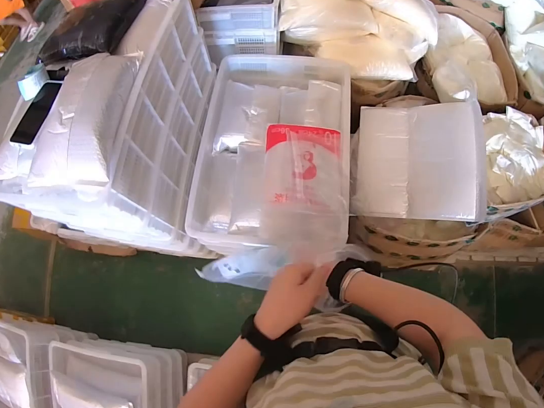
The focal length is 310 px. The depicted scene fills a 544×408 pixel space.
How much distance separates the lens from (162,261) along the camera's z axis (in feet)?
4.52

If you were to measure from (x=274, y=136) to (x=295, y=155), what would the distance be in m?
0.09

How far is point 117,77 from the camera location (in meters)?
0.48

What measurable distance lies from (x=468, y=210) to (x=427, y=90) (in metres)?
0.55

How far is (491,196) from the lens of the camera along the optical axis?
787mm

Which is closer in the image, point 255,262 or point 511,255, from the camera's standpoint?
point 255,262

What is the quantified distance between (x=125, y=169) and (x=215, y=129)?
1.340 ft

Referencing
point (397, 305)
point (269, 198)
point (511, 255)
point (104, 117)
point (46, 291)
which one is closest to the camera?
point (397, 305)

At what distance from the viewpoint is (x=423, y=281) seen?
1312 millimetres

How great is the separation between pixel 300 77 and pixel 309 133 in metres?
0.28

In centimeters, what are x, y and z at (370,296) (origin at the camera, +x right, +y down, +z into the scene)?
(13.7, 13.0, 40.5)

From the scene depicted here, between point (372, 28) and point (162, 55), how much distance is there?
0.71 meters

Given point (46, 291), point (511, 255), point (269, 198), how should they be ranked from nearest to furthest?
point (269, 198) → point (511, 255) → point (46, 291)

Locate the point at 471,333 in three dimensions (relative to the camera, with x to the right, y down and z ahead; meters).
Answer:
(0.231, 0.150, 0.282)

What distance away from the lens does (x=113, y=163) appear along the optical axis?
0.46m

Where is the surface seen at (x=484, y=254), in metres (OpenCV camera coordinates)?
(0.966, 0.224, 1.159)

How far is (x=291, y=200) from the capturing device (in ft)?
2.33

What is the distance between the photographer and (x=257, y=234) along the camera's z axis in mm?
742

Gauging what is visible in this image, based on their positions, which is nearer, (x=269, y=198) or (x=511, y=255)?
(x=269, y=198)

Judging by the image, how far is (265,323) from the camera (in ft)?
1.15

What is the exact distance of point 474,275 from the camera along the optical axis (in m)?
1.27

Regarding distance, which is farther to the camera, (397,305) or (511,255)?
(511,255)

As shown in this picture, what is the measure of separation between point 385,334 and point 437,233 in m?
0.78
